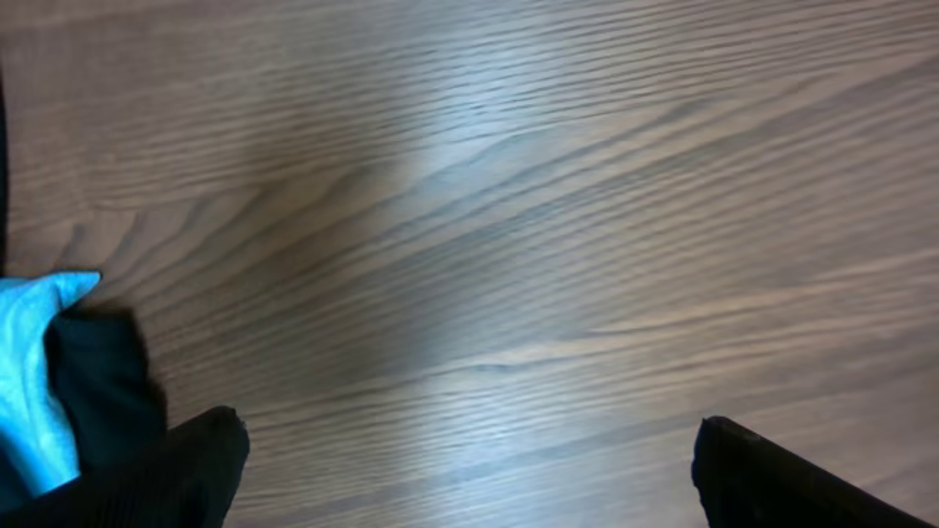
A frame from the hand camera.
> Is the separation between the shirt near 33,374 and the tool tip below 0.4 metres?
yes
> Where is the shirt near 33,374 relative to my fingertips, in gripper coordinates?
0.210 metres to the left, 0.074 metres down, 0.109 metres forward
